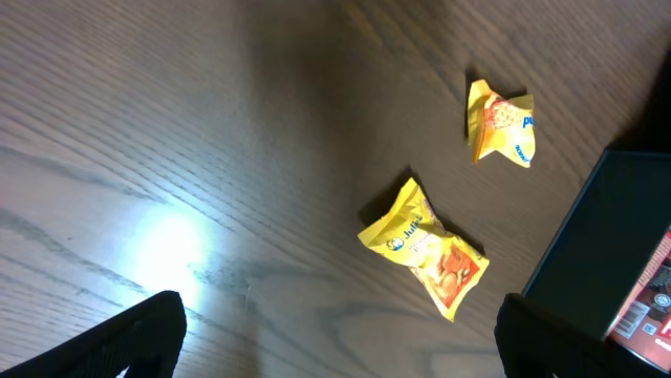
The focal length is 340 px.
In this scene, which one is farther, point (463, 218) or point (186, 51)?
point (463, 218)

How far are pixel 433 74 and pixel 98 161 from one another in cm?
25.8

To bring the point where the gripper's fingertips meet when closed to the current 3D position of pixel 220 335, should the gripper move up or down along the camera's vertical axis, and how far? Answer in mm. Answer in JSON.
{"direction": "down", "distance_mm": 86}

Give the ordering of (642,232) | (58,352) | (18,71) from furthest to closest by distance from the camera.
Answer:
(642,232) → (18,71) → (58,352)

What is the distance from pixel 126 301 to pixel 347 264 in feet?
0.57

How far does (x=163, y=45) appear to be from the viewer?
227 millimetres

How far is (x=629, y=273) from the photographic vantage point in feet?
0.91

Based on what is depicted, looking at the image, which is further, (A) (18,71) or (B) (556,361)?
(A) (18,71)

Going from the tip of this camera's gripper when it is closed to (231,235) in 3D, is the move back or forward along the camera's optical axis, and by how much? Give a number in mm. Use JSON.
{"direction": "forward", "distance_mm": 169}

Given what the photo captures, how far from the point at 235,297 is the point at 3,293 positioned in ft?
0.51

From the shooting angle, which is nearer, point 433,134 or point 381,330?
point 433,134

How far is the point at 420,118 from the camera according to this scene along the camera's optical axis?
0.924 ft

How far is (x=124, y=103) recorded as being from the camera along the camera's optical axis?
0.23 m

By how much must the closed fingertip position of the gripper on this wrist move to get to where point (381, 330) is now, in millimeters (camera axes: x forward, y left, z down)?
(219, -41, 96)

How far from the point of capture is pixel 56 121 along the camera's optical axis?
22.1 cm

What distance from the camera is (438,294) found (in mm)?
292

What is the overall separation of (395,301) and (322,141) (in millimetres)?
162

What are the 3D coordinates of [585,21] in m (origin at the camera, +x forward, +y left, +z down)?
(0.301, -0.221, -0.150)

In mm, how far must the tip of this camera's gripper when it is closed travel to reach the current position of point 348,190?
187

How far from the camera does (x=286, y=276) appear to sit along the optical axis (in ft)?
0.92

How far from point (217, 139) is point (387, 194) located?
0.465 feet

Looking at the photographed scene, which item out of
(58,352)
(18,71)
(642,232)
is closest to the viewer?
(58,352)

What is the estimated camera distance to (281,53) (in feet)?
0.81

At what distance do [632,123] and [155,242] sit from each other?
452 millimetres

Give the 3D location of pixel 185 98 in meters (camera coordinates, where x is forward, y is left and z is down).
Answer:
(0.237, 0.107, -0.064)

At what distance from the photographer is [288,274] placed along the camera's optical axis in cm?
28.2

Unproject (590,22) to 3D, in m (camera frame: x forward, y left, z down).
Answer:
(0.303, -0.227, -0.150)
